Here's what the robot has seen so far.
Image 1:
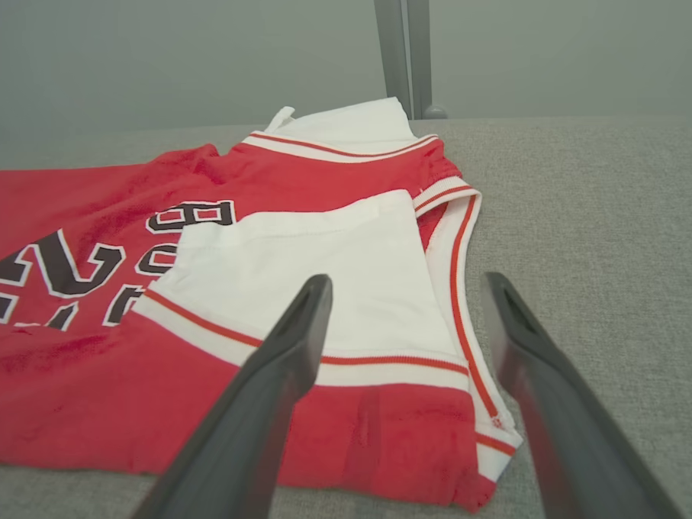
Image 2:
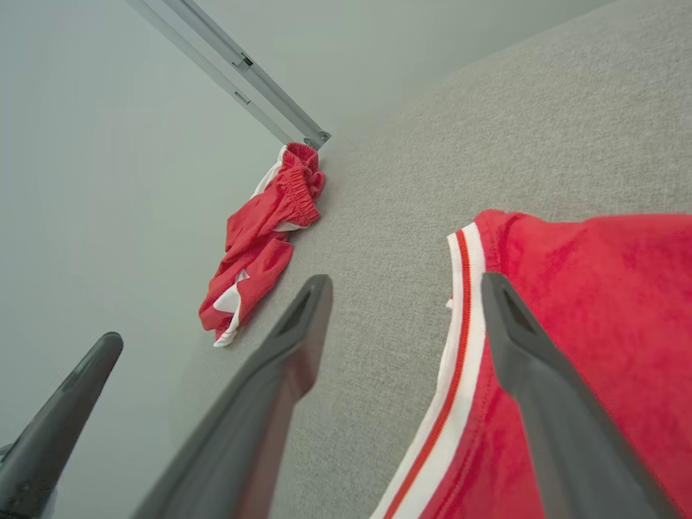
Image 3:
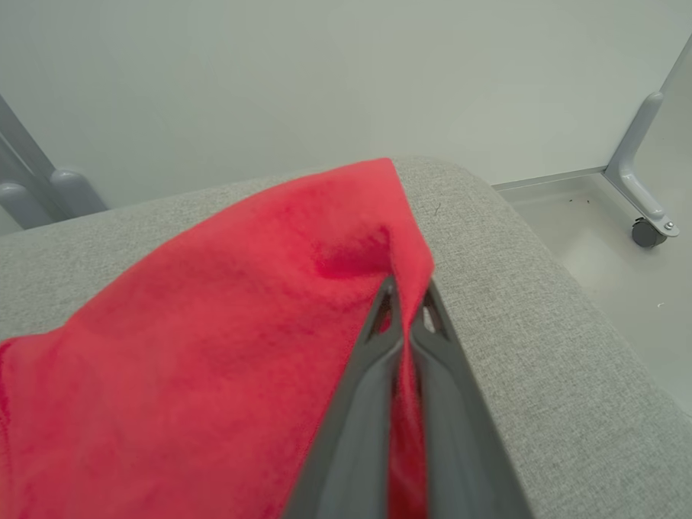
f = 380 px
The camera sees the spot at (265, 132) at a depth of 55.0 cm.
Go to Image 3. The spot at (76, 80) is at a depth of 44.5 cm.
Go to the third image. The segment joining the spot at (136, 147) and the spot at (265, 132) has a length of 16.5 cm.
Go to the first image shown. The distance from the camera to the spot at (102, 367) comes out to 18.0 cm.
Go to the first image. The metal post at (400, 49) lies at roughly 55.1 cm from the camera.
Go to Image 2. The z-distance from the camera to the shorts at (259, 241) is 42.5 cm.
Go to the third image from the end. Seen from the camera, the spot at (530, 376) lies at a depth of 7.2 cm.
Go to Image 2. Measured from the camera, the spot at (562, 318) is 13.7 cm away.
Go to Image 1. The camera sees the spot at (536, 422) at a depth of 6.8 cm.
